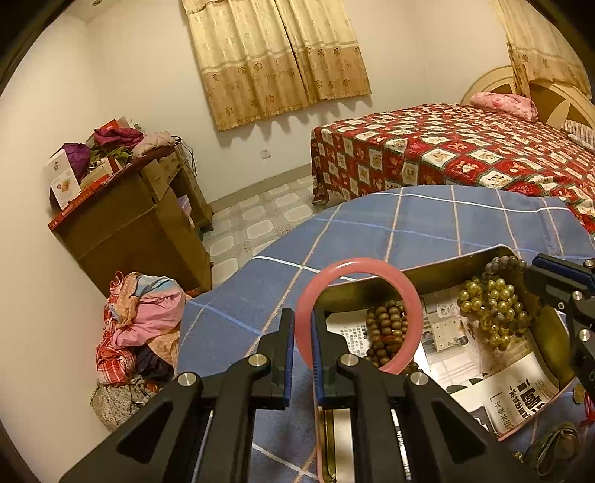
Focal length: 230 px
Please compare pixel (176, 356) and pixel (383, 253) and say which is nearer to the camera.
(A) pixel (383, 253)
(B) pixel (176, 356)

A

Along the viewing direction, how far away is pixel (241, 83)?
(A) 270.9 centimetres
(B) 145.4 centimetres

B

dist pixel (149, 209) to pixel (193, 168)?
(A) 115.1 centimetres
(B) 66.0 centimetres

A

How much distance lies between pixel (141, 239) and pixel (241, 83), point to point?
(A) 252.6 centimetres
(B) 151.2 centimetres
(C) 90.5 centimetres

B

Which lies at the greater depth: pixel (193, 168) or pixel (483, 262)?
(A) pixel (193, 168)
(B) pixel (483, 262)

A

